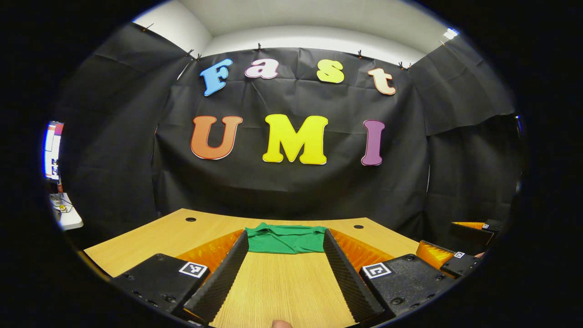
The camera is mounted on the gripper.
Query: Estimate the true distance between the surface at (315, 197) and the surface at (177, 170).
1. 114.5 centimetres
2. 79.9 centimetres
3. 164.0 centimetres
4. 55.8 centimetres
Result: 2. 79.9 centimetres
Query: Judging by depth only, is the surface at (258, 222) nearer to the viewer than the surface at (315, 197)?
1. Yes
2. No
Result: 1. Yes
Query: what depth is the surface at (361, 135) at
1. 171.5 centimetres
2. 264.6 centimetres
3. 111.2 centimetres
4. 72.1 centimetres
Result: 4. 72.1 centimetres
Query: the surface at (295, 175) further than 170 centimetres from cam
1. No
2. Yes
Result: 1. No
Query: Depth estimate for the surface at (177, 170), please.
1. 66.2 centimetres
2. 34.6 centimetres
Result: 1. 66.2 centimetres
